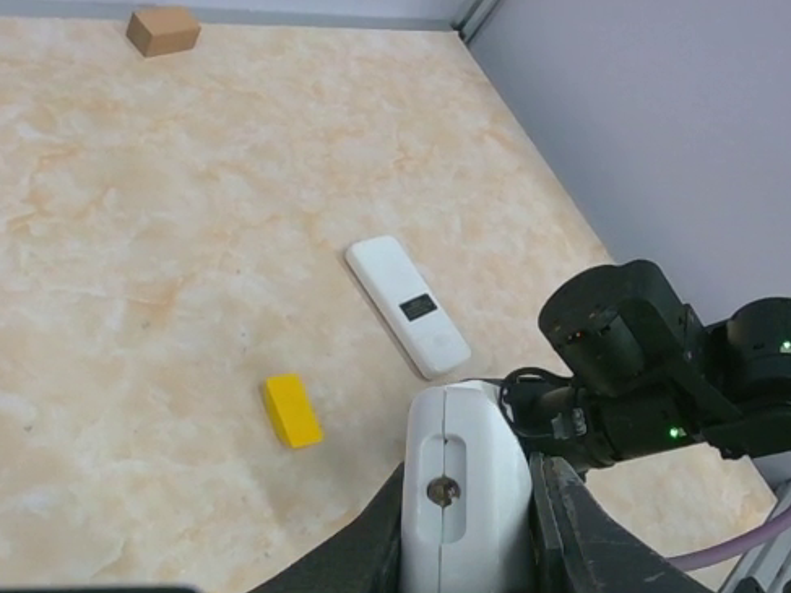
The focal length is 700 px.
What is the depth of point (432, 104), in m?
0.780
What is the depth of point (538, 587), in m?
0.112
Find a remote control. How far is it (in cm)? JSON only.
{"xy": [414, 314], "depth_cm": 59.4}
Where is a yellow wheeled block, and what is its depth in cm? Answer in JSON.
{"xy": [285, 392], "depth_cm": 48.9}
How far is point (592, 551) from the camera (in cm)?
10.1
